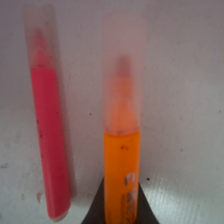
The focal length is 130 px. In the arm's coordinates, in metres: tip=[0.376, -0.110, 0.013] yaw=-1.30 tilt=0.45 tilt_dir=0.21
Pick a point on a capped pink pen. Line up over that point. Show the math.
Capped pink pen: at (51, 136)
Going straight down, the gripper lands at: (118, 181)
Gap right in the picture: about -0.045 m
Gap up in the picture: about 0.035 m
Picture right, in the arm's axes = (cos(yaw), sin(yaw)) = (cos(-1.30), sin(-1.30)) = (0.267, -0.964)
Picture up, in the arm's axes = (-sin(yaw), cos(yaw)) = (0.964, 0.267)
Move = gap right * picture right + gap up * picture up = -0.045 * (0.267, -0.964) + 0.035 * (0.964, 0.267) = (0.022, 0.053) m
Goal = tip + move = (0.376, -0.110) + (0.022, 0.053) = (0.398, -0.057) m
Length of the move = sqrt(0.022^2 + 0.053^2) = 0.057 m
Lined up before moving (within 0.02 m)? 0.057 >= 0.02, so no
